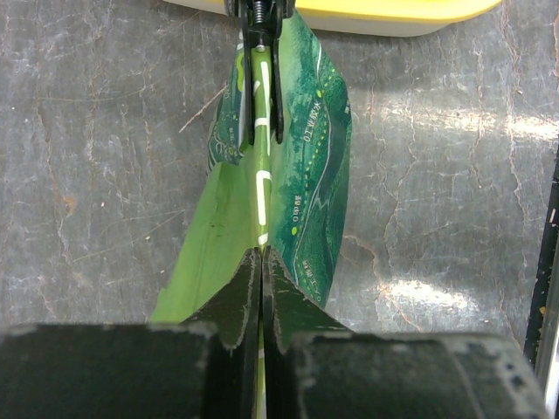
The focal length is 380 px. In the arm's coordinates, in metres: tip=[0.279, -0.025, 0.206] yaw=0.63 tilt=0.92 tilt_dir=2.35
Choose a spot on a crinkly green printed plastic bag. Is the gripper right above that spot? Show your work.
Crinkly green printed plastic bag: at (304, 163)
Spot straight below the gripper: (283, 247)
Gap right in the picture ≈ 0.010 m
Gap up in the picture ≈ 0.047 m
Picture right, in the arm's axes = (cos(yaw), sin(yaw)) = (cos(0.63), sin(0.63)) = (0.808, 0.589)
Picture up, in the arm's axes = (-sin(yaw), cos(yaw)) = (-0.589, 0.808)
Move = gap right × picture right + gap up × picture up = 0.010 × (0.808, 0.589) + 0.047 × (-0.589, 0.808) = (-0.020, 0.044) m
New position = tip + move = (0.279, -0.025) + (-0.020, 0.044) = (0.259, 0.019) m
Distance to move = √((-0.020)² + 0.044²) = 0.048 m
Lined up (within 0.02 m)? 0.048 ≥ 0.02, so no
